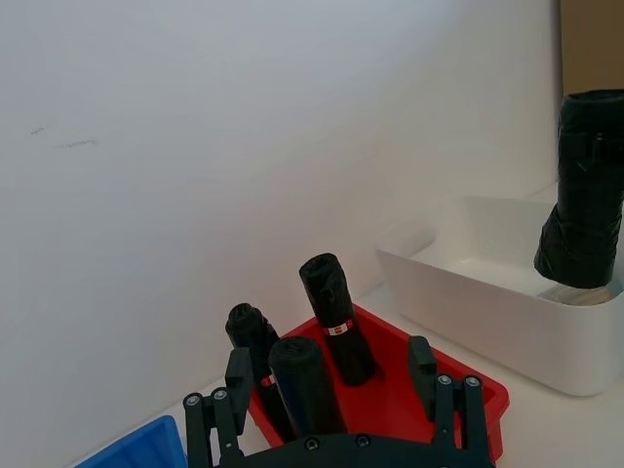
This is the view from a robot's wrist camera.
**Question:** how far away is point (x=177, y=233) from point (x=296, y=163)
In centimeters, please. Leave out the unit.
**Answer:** 18.7

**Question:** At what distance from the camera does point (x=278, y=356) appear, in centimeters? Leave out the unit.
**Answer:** 27.5

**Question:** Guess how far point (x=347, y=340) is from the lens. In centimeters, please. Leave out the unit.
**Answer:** 42.0

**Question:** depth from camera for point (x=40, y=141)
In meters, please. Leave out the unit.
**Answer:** 0.395

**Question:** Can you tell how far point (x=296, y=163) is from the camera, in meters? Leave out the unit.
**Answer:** 0.543

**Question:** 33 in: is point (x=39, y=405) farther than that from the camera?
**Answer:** no

